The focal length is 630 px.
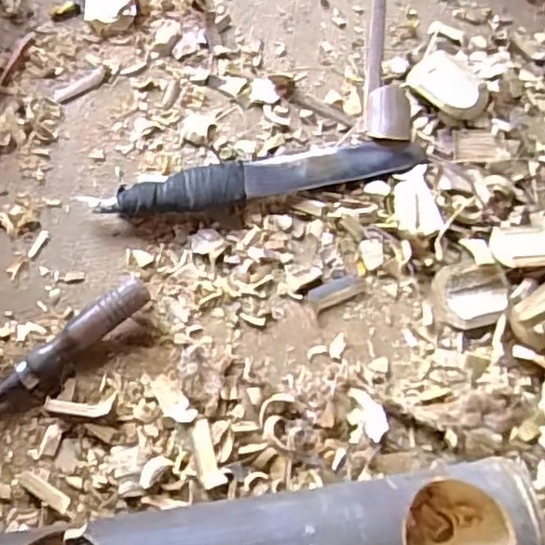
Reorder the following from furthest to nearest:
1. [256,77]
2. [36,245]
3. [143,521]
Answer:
[256,77] > [36,245] > [143,521]

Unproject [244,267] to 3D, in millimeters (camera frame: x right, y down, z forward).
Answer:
(-23, -6, 514)

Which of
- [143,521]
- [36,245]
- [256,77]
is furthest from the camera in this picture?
[256,77]

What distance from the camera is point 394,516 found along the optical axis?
41.1cm

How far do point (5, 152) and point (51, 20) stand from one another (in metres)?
0.14

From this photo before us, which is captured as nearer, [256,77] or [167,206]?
[167,206]

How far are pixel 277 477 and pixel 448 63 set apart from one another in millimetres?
373

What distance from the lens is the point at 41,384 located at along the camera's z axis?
0.47m

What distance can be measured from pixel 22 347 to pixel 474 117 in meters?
0.42

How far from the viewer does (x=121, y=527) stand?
412mm

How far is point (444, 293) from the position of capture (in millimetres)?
516

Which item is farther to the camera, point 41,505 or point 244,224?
point 244,224

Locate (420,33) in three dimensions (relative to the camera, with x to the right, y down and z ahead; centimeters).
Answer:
(13.8, -22.6, 58.2)

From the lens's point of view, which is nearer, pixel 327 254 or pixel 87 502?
pixel 87 502

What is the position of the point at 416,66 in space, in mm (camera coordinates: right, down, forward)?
(129, -186, 560)

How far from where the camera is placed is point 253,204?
526mm

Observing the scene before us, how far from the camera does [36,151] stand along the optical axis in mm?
523

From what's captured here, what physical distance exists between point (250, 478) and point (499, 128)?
1.148 ft

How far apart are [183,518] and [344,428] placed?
0.13 m

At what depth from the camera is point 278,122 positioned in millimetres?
548

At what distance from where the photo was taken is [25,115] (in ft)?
1.72

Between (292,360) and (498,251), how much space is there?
0.612 feet

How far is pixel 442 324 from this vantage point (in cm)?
51.7
